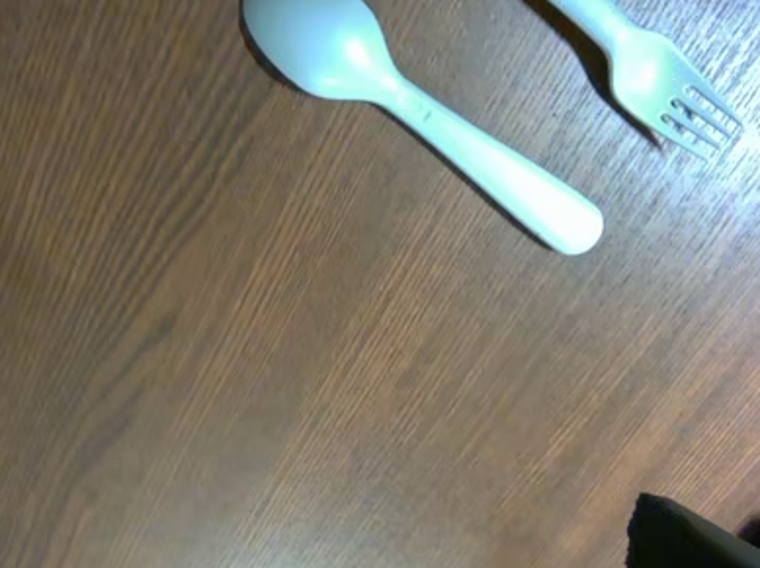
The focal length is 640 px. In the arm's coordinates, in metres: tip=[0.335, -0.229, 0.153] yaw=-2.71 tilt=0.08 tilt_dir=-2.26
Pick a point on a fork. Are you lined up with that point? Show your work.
Fork: at (659, 88)
Going straight down, the gripper lands at: (262, 231)
Gap right in the picture ≈ 0.143 m
Gap up in the picture ≈ 0.054 m
Picture right, in the arm's axes = (cos(yaw), sin(yaw)) = (cos(-2.71), sin(-2.71)) = (-0.908, -0.418)
Picture up, in the arm's axes = (-sin(yaw), cos(yaw)) = (0.418, -0.908)
Move = gap right × picture right + gap up × picture up = 0.143 × (-0.908, -0.418) + 0.054 × (0.418, -0.908) = (-0.107, -0.109) m
Target = tip + move = (0.335, -0.229) + (-0.107, -0.109) = (0.228, -0.338) m
Length of the move = √((-0.107)² + (-0.109)²) = 0.153 m
Lined up (within 0.02 m)? 0.153 ≥ 0.02, so no
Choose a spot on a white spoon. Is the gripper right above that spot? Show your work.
White spoon: at (317, 32)
Going straight down, the gripper lands at: (262, 231)
Gap right in the picture ≈ 0.019 m
Gap up in the picture ≈ 0.072 m
Picture right, in the arm's axes = (cos(yaw), sin(yaw)) = (cos(-2.71), sin(-2.71)) = (-0.908, -0.418)
Picture up, in the arm's axes = (-sin(yaw), cos(yaw)) = (0.418, -0.908)
Move = gap right × picture right + gap up × picture up = 0.019 × (-0.908, -0.418) + 0.072 × (0.418, -0.908) = (0.013, -0.073) m
Target = tip + move = (0.335, -0.229) + (0.013, -0.073) = (0.348, -0.302) m
Length of the move = √(0.013² + (-0.073)²) = 0.074 m
Lined up (within 0.02 m)? 0.074 ≥ 0.02, so no
